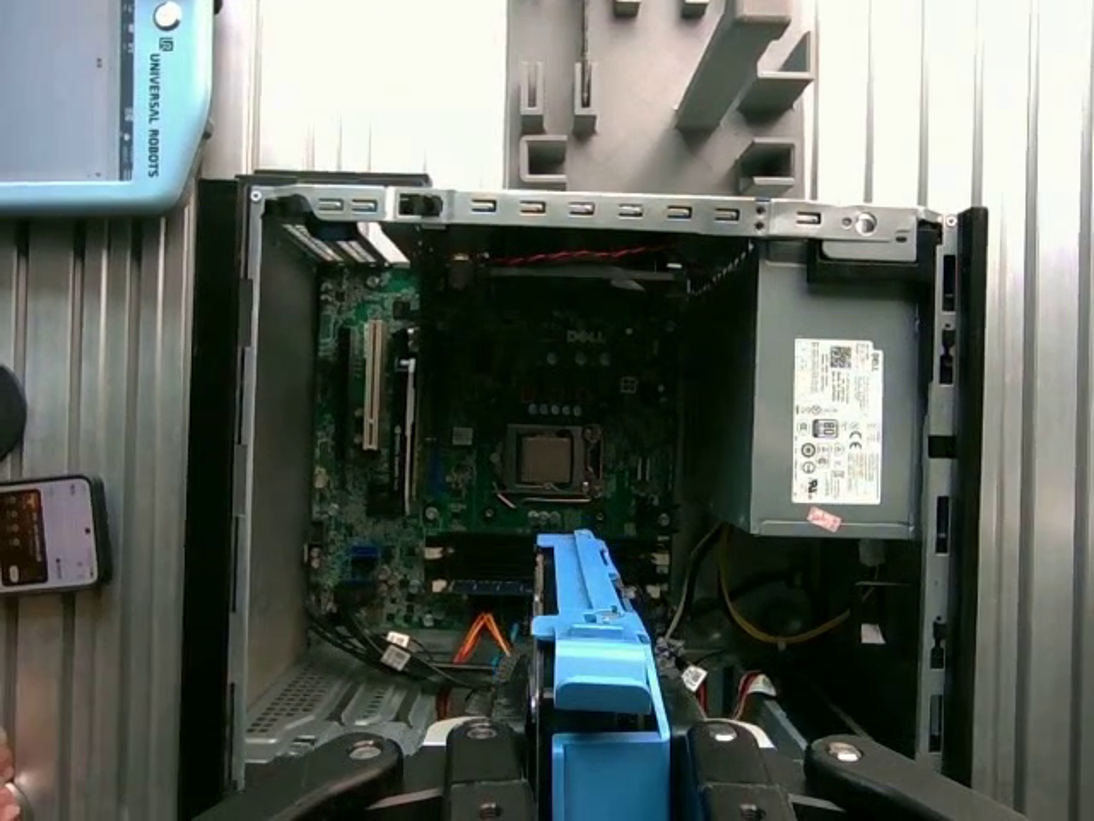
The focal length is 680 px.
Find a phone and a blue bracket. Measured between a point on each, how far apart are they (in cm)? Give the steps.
Phone: at (52, 534), depth ≈ 45.5 cm
Blue bracket: at (588, 659), depth ≈ 12.6 cm
Gap across the image ≈ 34.6 cm
Depth gap = 45.5 - 12.6 = 32.9 cm
Straight-line distance = √(gap across the image² + depth gap²) = √(34.6² + 32.9²) = 47.7 cm
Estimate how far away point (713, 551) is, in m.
0.460
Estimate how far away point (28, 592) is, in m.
0.456
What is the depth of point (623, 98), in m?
0.466
